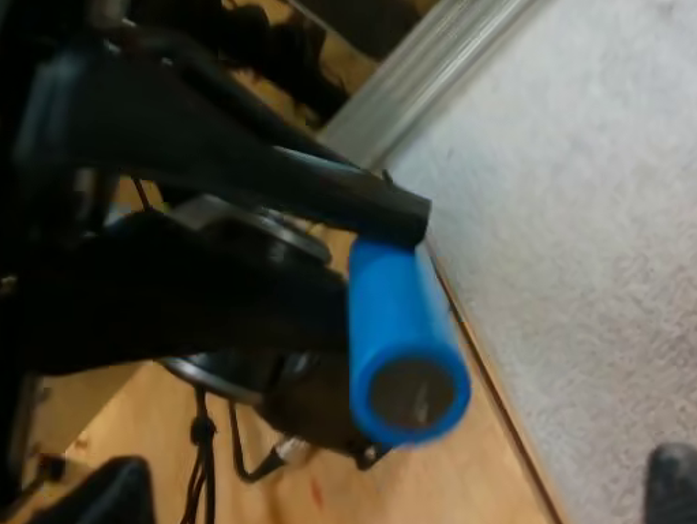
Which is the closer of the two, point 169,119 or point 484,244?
point 169,119

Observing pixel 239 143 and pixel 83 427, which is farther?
pixel 83 427

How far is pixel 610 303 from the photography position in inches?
16.35

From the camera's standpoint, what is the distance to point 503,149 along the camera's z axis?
0.522 metres

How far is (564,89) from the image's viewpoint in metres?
0.504

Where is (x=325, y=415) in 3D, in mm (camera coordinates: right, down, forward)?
(-13, 84, 456)

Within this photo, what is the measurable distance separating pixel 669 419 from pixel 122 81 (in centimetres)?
30.1

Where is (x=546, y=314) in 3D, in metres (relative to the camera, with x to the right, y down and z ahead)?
(0.106, 0.028, 0.443)

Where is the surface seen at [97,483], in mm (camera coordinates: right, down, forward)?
(-29, 26, 98)

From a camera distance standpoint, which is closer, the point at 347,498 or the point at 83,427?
the point at 347,498

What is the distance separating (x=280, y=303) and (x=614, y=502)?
25.6 cm

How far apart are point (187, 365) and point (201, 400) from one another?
0.229 metres

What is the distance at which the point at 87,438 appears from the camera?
800 mm

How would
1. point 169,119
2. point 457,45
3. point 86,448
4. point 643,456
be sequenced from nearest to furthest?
point 169,119
point 643,456
point 457,45
point 86,448

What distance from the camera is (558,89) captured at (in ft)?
1.665

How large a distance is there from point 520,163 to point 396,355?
1.310ft

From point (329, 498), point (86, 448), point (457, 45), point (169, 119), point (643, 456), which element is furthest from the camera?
point (86, 448)

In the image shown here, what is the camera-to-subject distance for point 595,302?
42.3cm

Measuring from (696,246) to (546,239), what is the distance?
0.295 feet

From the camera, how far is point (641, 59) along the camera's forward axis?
467 millimetres

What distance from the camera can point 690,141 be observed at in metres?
0.420

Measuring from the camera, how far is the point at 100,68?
0.495ft

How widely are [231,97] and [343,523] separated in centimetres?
36.2
